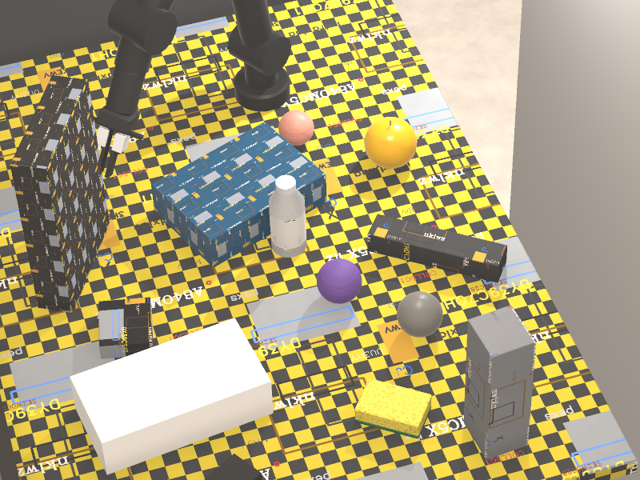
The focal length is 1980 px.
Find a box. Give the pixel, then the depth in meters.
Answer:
(125, 326), 2.871 meters

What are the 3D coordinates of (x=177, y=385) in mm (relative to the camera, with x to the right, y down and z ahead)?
(-197, 200, 2737)

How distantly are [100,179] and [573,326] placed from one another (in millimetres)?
1168

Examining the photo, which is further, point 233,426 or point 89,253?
point 89,253

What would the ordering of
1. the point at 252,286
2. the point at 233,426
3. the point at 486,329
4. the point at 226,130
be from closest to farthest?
the point at 486,329 < the point at 233,426 < the point at 252,286 < the point at 226,130

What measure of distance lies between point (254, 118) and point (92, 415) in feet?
2.301

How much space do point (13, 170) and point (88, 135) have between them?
181 millimetres

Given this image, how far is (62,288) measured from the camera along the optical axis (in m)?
2.893

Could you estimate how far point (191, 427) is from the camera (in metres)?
2.731

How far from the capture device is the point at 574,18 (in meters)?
3.359

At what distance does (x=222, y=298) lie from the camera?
2942mm

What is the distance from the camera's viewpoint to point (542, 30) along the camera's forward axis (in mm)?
3536

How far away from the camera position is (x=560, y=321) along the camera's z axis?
289.3 cm

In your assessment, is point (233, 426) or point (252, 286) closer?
point (233, 426)

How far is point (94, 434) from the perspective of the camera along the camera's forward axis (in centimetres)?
270.4

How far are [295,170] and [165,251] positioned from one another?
0.235 m

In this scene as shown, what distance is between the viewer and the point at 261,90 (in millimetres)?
3207

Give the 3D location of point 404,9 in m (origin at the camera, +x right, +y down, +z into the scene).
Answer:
(0.207, -0.565, 4.853)
